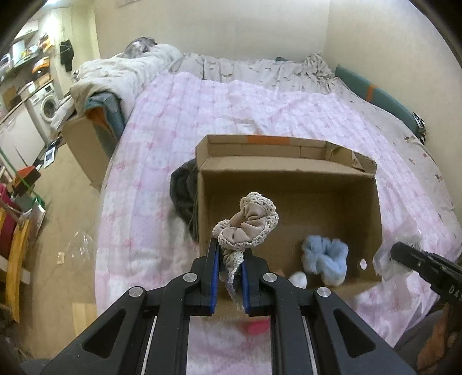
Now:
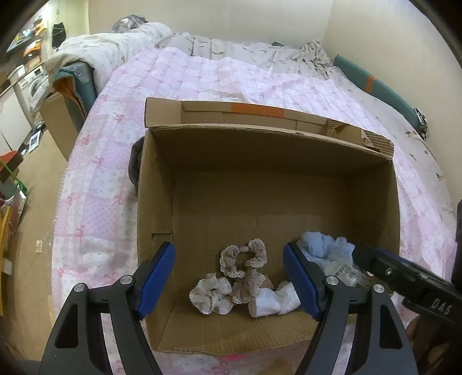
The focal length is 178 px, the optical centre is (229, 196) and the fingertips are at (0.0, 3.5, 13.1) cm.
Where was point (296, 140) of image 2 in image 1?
[298, 174]
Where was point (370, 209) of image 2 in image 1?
[359, 216]
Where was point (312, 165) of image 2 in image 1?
[311, 187]
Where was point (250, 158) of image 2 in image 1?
[265, 185]
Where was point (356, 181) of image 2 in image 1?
[349, 194]
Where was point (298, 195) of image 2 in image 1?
[302, 208]
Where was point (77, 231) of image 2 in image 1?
[126, 242]
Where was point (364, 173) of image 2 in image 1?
[355, 188]
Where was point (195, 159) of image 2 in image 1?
[226, 188]
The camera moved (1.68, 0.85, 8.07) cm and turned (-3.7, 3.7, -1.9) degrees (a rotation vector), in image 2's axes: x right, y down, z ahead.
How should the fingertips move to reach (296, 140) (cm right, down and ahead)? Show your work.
In image 1: (298, 174)
Lens distortion: too large to triangulate
Depth by eye ≈ 14.1 cm
Right of the camera ≈ 5.9 cm
Down from the camera ≈ -4.8 cm
From the fingertips = (right, down, depth) − fingertips = (5.9, -4.8, 14.1) − (0.0, 3.5, 13.1) = (5.9, -8.3, 1.0) cm
Is that point where the fingertips would close? no
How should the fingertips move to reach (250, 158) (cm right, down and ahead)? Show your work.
In image 1: (265, 185)
Lens distortion: small
Corrected for the turn = (265, 185) rotated by (3.7, -3.7, 1.9) degrees = (254, 175)
Disparity in y = 175 − 158 = 17 px
Pixels from centre = 175 − 196 = -21 px
Depth = (focal length × move down − pixels from centre × move ahead) / disparity = (178 × 0.85 − (-21) × 8.07) / 17 = (151.3 − (-169.47)) / 17 = 320.77 / 17 = 18.9 cm
Right of the camera = (x − centre x) × depth / focal length = (250 − 229) × 18.9 / 178 = 2.2 cm
Down from the camera = (y − centre y) × depth / focal length = (158 − 196) × 18.9 / 178 = -4.0 cm
From the fingertips = (right, down, depth) − fingertips = (2.2, -4.0, 18.9) − (0.0, 3.5, 13.1) = (2.2, -7.5, 5.8) cm
Is that point where the fingertips would close? no
